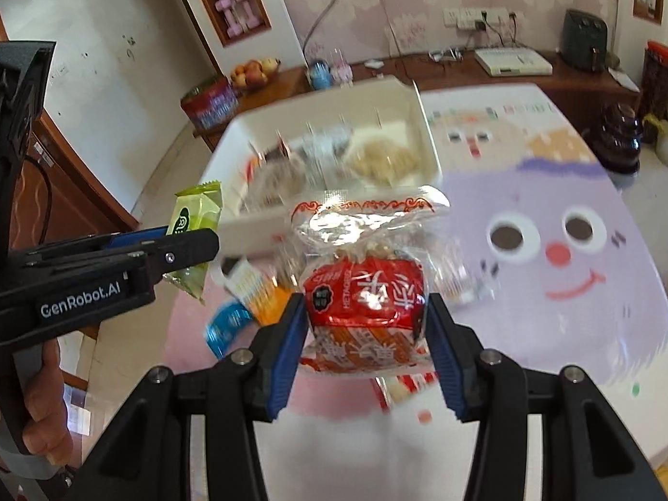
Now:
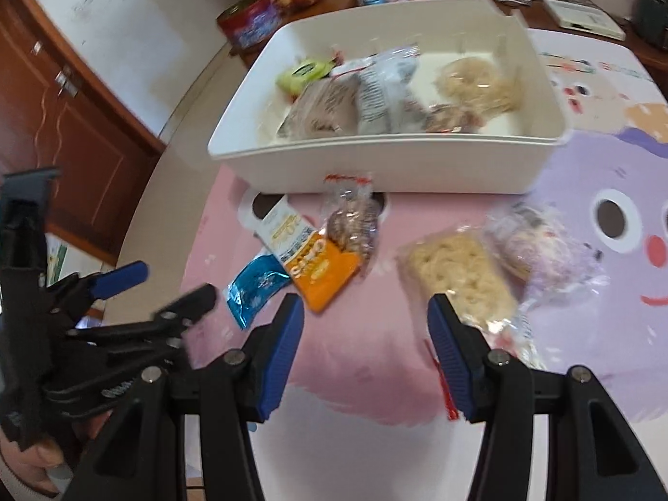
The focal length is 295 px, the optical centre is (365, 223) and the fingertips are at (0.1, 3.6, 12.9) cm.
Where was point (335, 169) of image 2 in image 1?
[280, 233]
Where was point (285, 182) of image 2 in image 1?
[244, 246]
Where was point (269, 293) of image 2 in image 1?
[237, 329]
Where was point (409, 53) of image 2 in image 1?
[339, 131]
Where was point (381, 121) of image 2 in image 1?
[318, 189]
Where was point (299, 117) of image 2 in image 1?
[253, 194]
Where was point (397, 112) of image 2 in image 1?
[331, 181]
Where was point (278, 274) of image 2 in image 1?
[243, 314]
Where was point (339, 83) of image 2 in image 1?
[282, 164]
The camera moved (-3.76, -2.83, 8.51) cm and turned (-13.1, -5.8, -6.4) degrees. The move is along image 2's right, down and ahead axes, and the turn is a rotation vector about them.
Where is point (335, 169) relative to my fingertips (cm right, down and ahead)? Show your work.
Same point in image 1: (280, 233)
Lens distortion: too large to triangulate
Depth: about 24.2 cm
Right of the camera = (x - centre x) * depth / focal length = (335 - 365) * 24.2 / 295 = -2.5 cm
Down from the camera = (y - centre y) * depth / focal length = (169 - 223) * 24.2 / 295 = -4.4 cm
Offset = (right, down, depth) - fingertips = (-2.5, -4.4, 24.2) - (0.1, 3.6, 12.9) = (-2.6, -8.0, 11.3) cm
Between the fingers? no
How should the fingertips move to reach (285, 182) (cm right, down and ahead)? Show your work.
Same point in image 1: (244, 246)
Lens distortion: too large to triangulate
Depth: about 27.8 cm
Right of the camera: about -7.8 cm
Down from the camera: about -4.0 cm
Offset = (right, down, depth) - fingertips = (-7.8, -4.0, 27.8) - (0.1, 3.6, 12.9) = (-7.9, -7.6, 14.9) cm
Between the fingers? no
